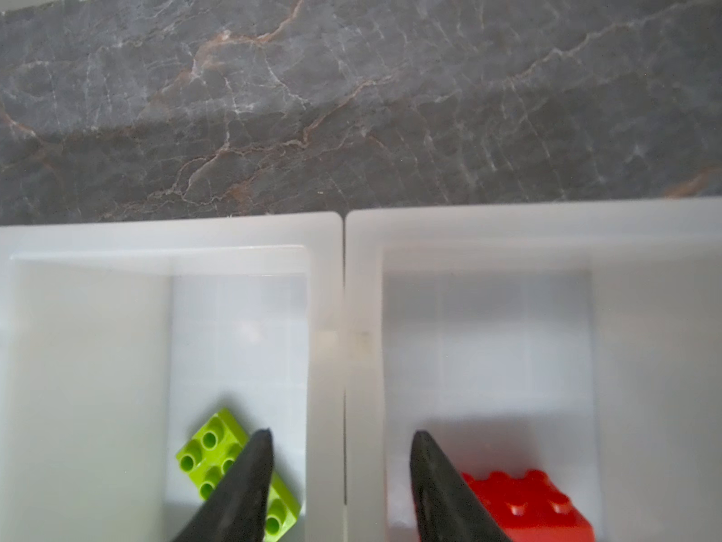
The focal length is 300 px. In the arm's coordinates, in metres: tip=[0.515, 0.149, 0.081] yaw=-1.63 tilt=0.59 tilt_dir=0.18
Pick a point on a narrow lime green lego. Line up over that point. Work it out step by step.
Narrow lime green lego: pixel (210, 452)
Spot straight below the gripper: (341, 444)
Offset right in the picture ≈ -0.074 m
Offset up in the picture ≈ -0.027 m
Picture right, in the arm's axes = (cos(yaw), sin(yaw)) = (cos(-1.63), sin(-1.63)) = (-0.059, -0.998)
Picture up, in the arm's axes = (-sin(yaw), cos(yaw)) = (0.998, -0.059)
Move = offset right × picture right + offset up × picture up = -0.074 × (-0.059, -0.998) + (-0.027) × (0.998, -0.059) = (-0.023, 0.075) m
Goal = tip + move = (0.515, 0.149) + (-0.023, 0.075) = (0.492, 0.224) m
Length of the move = √((-0.023)² + 0.075²) = 0.078 m
Lined up to begin with (within 0.02 m)? 0.078 ≥ 0.02, so no
